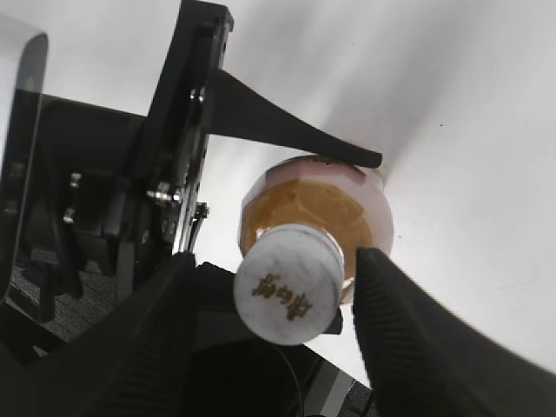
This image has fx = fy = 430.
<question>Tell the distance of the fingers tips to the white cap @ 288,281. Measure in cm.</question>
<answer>0.8</answer>
